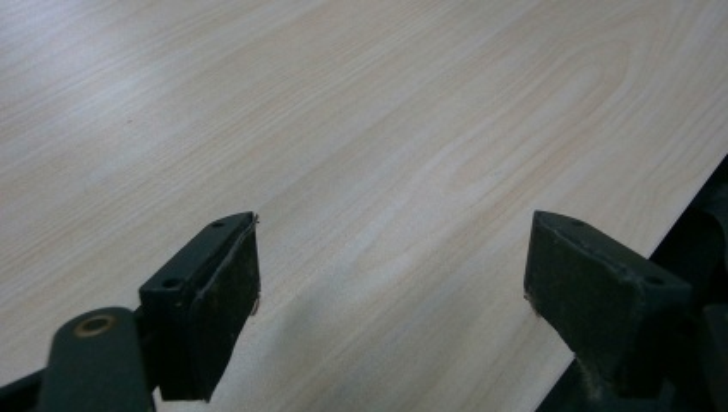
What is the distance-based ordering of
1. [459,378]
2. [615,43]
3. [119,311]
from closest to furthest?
[119,311]
[459,378]
[615,43]

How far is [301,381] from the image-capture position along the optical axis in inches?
4.34

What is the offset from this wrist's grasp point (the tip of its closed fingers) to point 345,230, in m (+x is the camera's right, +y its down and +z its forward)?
(-0.016, 0.001, 0.021)

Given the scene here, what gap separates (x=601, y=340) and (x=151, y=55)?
0.209 m

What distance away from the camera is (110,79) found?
0.171m

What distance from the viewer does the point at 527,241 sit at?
0.133 m

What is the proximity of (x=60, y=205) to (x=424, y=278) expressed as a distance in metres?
0.137

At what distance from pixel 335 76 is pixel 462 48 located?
0.211ft

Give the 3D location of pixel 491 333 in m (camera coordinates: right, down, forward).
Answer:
(0.040, 0.040, 0.117)

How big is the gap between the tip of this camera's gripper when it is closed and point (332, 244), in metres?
0.028

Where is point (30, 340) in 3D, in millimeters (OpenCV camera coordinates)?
(-104, 42, 116)

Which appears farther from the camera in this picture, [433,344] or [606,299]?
[433,344]

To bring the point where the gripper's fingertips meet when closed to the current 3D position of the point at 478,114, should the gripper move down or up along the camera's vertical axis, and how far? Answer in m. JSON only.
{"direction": "up", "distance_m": 0.047}

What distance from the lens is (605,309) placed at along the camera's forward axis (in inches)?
2.69

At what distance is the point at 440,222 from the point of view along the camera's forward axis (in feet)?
0.446

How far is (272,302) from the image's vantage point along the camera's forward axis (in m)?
0.121

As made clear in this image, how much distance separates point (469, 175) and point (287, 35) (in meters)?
0.116

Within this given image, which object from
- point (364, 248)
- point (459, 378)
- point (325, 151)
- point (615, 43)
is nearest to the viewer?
point (459, 378)

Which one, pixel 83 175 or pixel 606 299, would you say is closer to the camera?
pixel 606 299

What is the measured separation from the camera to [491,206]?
13.9 cm

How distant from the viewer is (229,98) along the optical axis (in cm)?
16.5

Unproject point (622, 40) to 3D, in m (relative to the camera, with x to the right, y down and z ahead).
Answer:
(0.129, -0.083, 0.185)

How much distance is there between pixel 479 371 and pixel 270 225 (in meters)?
0.084

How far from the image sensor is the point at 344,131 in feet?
0.513

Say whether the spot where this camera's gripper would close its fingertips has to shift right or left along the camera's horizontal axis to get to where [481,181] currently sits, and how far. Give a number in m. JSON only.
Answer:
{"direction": "right", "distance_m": 0.036}

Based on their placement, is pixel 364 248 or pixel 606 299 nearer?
pixel 606 299
